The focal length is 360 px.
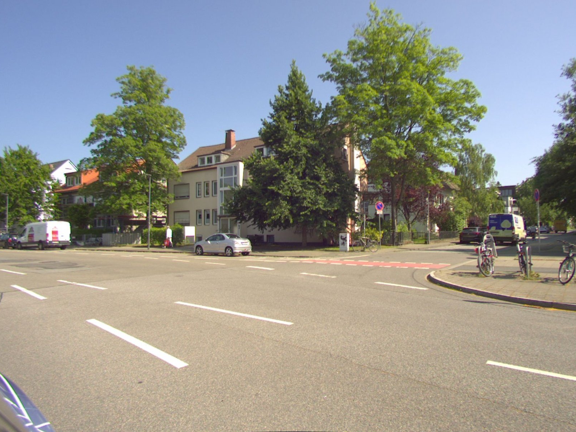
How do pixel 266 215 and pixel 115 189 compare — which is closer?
pixel 266 215

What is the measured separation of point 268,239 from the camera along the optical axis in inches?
1294

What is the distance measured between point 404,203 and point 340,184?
19.3 ft

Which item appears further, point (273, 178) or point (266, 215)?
point (266, 215)

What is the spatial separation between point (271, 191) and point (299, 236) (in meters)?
8.53

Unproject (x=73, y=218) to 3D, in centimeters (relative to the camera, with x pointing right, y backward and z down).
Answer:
(-2365, -4039, 30)

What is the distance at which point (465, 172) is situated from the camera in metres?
50.8

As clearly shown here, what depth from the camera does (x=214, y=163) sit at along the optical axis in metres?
37.0

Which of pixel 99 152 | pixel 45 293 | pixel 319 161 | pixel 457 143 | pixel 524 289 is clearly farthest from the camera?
pixel 99 152

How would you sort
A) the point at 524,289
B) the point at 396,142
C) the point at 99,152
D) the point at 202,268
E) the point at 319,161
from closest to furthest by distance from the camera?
the point at 524,289 → the point at 202,268 → the point at 396,142 → the point at 319,161 → the point at 99,152

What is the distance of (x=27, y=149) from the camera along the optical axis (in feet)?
158

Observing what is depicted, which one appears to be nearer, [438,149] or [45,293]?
[45,293]

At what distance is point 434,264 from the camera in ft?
48.0

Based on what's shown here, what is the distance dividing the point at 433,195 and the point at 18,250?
3834 cm

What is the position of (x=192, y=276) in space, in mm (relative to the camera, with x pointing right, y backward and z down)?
(-3059, -11565, 1879)

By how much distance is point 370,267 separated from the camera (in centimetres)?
1427

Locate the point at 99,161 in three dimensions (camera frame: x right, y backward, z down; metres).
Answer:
(-17.12, -33.20, -4.83)

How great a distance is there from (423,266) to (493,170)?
42.9 m

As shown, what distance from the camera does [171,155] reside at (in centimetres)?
3892

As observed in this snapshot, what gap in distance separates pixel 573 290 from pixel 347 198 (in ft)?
55.8

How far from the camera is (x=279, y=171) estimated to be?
26.1 meters

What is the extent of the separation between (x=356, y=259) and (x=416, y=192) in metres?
19.0

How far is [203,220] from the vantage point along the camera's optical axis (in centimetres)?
3695
